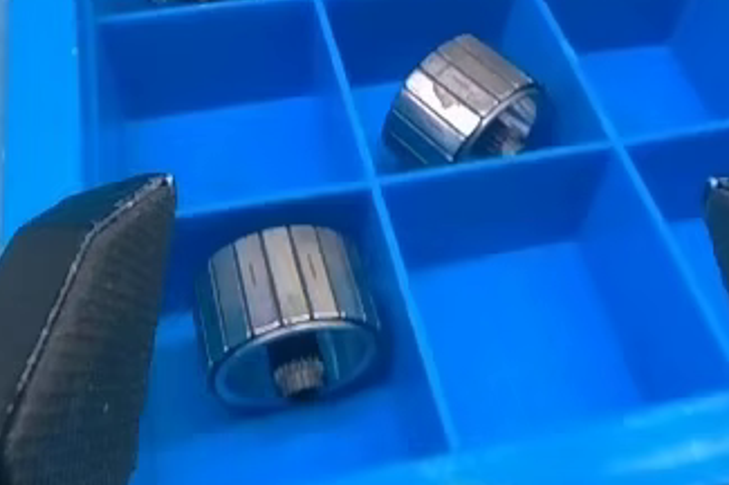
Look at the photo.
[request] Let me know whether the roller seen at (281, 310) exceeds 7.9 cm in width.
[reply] no
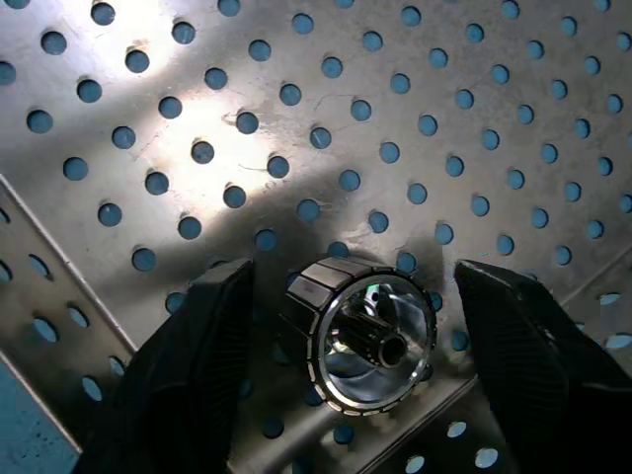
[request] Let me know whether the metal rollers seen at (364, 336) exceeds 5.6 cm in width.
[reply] no
